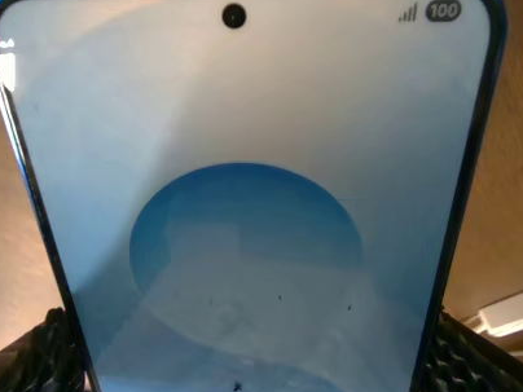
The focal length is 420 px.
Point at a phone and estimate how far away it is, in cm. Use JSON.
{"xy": [244, 111], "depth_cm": 6.4}
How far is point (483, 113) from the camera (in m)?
0.06
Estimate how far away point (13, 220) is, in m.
0.19
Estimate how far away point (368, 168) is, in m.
0.07
